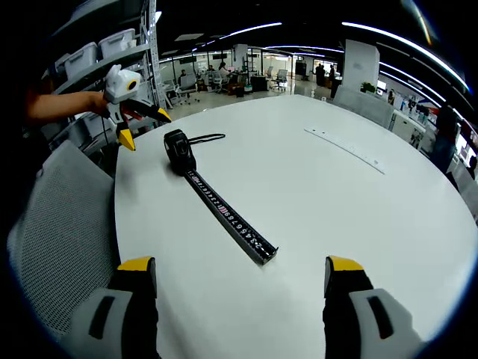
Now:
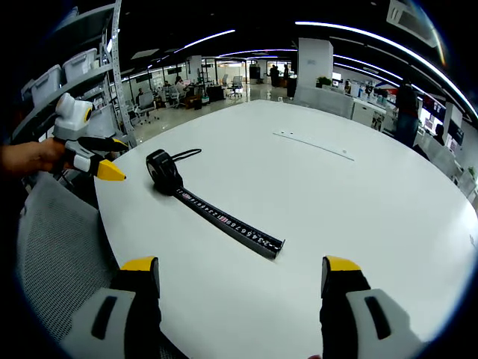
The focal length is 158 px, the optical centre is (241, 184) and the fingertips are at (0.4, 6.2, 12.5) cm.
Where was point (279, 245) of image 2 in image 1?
[271, 251]
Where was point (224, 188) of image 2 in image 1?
[236, 177]
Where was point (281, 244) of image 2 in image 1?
[274, 252]
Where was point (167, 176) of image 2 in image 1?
[179, 157]
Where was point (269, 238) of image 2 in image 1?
[263, 240]
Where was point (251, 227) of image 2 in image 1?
[248, 224]
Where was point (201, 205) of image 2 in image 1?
[206, 190]
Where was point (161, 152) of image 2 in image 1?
[178, 132]
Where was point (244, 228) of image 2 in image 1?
[241, 224]
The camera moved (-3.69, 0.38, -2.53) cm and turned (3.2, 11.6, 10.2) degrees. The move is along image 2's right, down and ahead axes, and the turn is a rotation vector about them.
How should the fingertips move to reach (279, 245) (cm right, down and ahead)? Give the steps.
Match in image 1: (271, 251)
Lens distortion: small
Corrected for the turn = (271, 251) rotated by (-3.2, -11.6, -10.2) degrees = (251, 256)
Disparity in x = 251 - 279 = -28 px
Pixels from centre = 251 - 241 = 10 px
Depth = (focal length × move right - pixels from centre × move ahead) / disparity = (158 × (-3.69) - 10 × (-2.53)) / (-28) = (-583.02 - (-25.3)) / (-28) = -557.72 / (-28) = 19.9 cm
Right of the camera ≈ 5.1 cm
Down from the camera ≈ 8.1 cm
From the fingertips = (right, down, depth) - fingertips = (5.1, 8.1, 19.9) - (0.4, 6.2, 12.5) = (4.7, 1.9, 7.4) cm
Is that point where the fingertips would close? no
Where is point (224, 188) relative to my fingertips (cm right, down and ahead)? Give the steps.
Match in image 1: (236, 177)
Lens distortion: small
Corrected for the turn = (236, 177) rotated by (-3.2, -11.6, -10.2) degrees = (203, 190)
Disparity in x = 203 - 224 = -21 px
Pixels from centre = 203 - 241 = -38 px
Depth = (focal length × move right - pixels from centre × move ahead) / disparity = (158 × (-3.69) - (-38) × (-2.53)) / (-21) = (-583.02 - 96.14) / (-21) = -679.16 / (-21) = 32.3 cm
Right of the camera = (x - centre x) × depth / focal length = (224 - 241) × 32.3 / 158 = -3.5 cm
Down from the camera = (y - centre y) × depth / focal length = (188 - 184) × 32.3 / 158 = 0.8 cm
From the fingertips = (right, down, depth) - fingertips = (-3.5, 0.8, 32.3) - (0.4, 6.2, 12.5) = (-3.9, -5.4, 19.8) cm
Is that point where the fingertips would close? no
